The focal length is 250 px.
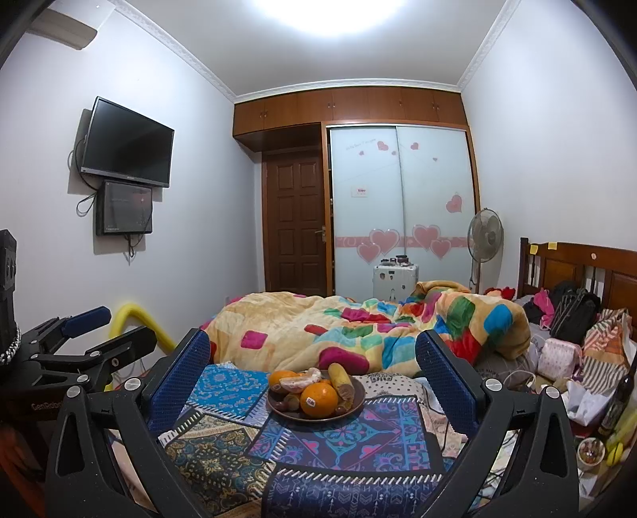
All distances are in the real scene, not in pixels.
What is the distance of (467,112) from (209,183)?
272.4 cm

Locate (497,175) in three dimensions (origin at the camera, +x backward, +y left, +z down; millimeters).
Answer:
(-1567, -1593, -767)

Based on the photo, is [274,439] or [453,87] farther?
[453,87]

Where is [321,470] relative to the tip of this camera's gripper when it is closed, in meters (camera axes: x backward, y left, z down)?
(-0.126, -0.013, 0.252)

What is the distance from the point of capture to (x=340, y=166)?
2.273 metres

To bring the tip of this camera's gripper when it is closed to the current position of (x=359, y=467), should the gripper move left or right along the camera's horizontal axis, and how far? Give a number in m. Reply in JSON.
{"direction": "right", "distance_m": 0.067}

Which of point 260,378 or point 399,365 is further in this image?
point 399,365

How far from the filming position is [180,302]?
1671 mm

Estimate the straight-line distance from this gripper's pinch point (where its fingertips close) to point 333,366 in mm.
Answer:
400

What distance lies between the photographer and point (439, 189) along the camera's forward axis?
2070mm

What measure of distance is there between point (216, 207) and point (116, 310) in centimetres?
141.1

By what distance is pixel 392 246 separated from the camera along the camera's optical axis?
2239 mm

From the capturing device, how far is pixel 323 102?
2.164m

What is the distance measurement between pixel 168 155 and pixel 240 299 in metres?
1.143

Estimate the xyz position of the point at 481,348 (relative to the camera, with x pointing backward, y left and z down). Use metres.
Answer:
(-0.588, -0.518, 0.255)

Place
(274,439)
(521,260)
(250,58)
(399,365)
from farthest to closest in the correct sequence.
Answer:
(250,58), (521,260), (399,365), (274,439)

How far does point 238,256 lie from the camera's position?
2.668m

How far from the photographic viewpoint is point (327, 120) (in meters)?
2.185

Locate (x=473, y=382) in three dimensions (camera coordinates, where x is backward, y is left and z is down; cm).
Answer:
(-7.1, -6.2, 4.5)

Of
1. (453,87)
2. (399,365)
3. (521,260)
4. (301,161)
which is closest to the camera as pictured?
(399,365)

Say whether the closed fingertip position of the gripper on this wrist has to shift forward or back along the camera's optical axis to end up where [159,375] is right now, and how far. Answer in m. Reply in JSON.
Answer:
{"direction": "back", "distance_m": 0.051}

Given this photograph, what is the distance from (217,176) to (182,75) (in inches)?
42.69

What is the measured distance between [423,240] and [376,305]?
4.033 feet

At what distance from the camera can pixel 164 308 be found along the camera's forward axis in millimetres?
1492

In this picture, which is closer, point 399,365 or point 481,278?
point 399,365

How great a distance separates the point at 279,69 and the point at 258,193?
1613 millimetres

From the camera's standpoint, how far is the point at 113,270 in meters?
1.061
